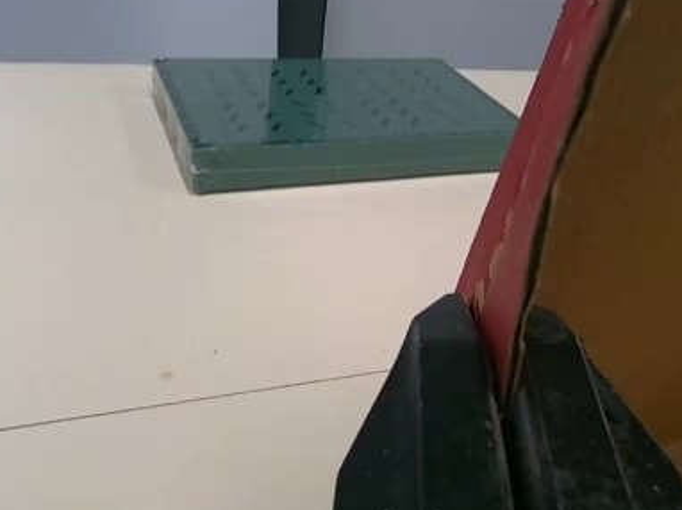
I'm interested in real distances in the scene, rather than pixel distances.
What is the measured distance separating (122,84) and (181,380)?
343 millimetres

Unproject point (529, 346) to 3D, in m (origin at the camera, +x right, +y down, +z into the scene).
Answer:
(0.020, 0.010, 0.074)

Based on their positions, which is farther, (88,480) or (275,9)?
(275,9)

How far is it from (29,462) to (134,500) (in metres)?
0.04

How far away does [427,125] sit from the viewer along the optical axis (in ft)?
1.56

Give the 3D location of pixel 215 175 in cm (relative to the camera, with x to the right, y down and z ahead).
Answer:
(-7.2, -4.7, 42.2)

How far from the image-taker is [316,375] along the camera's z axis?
0.979 ft

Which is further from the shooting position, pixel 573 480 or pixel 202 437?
pixel 202 437

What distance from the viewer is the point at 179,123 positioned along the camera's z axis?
440mm

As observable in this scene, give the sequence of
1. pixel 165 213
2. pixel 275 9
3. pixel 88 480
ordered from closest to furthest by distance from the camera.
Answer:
pixel 88 480
pixel 165 213
pixel 275 9

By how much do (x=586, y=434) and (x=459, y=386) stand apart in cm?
1.3

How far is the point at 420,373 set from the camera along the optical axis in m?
0.07

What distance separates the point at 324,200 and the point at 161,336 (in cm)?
16.1

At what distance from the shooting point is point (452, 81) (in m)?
0.56

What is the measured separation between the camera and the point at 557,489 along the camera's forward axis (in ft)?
0.20

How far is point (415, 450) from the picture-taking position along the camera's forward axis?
0.06 meters

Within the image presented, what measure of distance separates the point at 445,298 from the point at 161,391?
0.22m

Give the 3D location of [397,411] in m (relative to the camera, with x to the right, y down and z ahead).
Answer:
(0.006, 0.015, 0.069)

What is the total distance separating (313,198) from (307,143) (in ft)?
0.11

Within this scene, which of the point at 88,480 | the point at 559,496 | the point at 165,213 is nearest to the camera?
the point at 559,496

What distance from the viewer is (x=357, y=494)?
6.5 cm

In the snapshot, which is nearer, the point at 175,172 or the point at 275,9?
the point at 175,172

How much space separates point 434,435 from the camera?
65 millimetres
